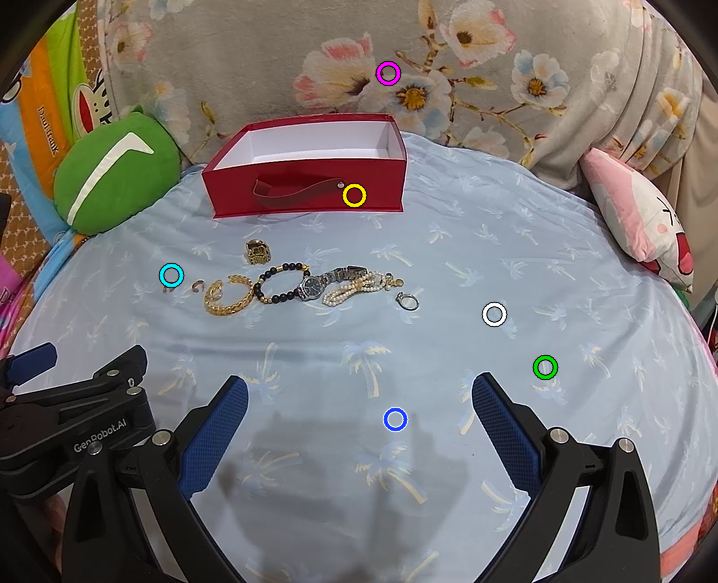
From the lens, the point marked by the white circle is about 11 in away.
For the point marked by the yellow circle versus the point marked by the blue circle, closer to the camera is the point marked by the blue circle.
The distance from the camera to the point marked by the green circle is 9 in.
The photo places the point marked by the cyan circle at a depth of 13 in.
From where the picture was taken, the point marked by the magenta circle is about 18 in away.
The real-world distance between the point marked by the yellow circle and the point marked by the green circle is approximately 14 in.
